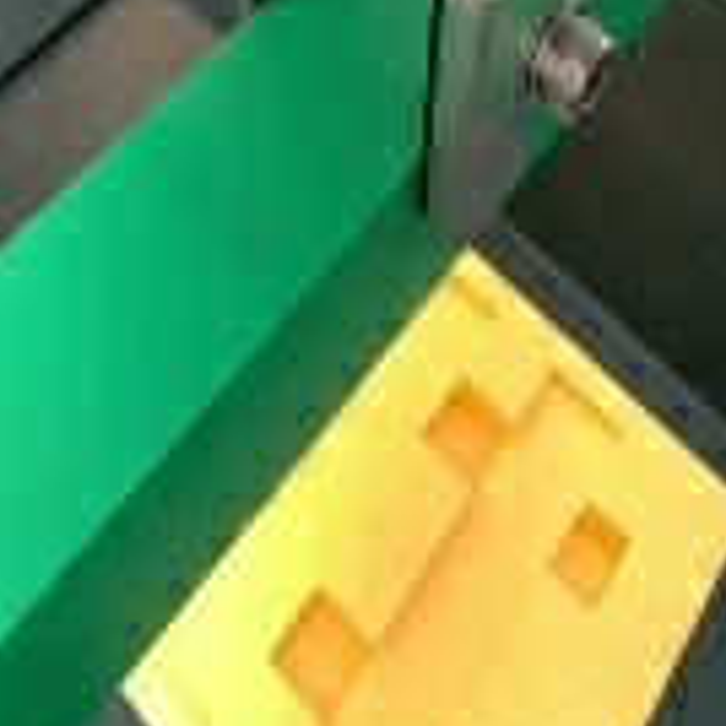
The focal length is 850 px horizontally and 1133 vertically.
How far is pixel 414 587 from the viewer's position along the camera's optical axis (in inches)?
14.94

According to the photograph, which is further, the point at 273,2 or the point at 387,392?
the point at 387,392

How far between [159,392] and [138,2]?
1.619ft

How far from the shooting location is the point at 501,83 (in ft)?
0.394

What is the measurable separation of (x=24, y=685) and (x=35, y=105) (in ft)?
1.531

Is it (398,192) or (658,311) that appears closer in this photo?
(398,192)

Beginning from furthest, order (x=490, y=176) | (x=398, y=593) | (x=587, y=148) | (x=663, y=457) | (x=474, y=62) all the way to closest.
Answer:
(x=587, y=148) → (x=663, y=457) → (x=398, y=593) → (x=490, y=176) → (x=474, y=62)

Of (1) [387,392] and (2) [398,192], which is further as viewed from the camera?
(1) [387,392]

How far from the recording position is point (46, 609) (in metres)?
0.112

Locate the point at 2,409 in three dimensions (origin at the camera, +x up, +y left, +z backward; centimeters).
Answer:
(-0.5, 5.1, -11.9)

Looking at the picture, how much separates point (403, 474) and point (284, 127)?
0.259 m

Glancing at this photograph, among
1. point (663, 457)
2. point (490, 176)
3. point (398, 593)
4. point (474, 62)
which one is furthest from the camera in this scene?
point (663, 457)

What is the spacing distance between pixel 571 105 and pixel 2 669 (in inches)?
3.73

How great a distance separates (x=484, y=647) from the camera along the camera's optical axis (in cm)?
37.5

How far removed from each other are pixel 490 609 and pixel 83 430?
0.288 metres

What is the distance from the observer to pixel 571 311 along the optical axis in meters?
0.491

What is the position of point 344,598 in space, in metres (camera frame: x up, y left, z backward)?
(-0.075, 0.008, -0.368)

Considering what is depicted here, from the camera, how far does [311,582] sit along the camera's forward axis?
1.241ft

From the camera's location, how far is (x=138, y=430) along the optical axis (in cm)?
12.0

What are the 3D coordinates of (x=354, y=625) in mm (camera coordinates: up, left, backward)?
(-87, 4, -383)

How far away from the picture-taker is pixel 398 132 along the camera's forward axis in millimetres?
144

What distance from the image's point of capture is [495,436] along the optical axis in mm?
418

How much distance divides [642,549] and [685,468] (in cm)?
3.9
